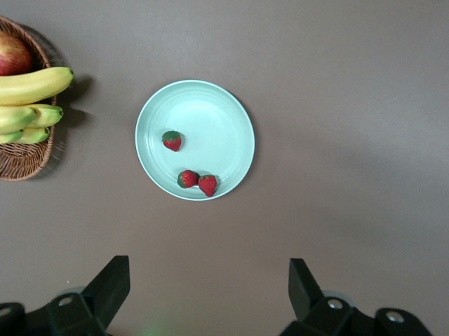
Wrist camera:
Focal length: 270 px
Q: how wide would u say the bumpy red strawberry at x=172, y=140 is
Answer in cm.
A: 3.1 cm
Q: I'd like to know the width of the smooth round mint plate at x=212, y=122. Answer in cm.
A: 19.7 cm
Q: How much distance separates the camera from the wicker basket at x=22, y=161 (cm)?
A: 51.0 cm
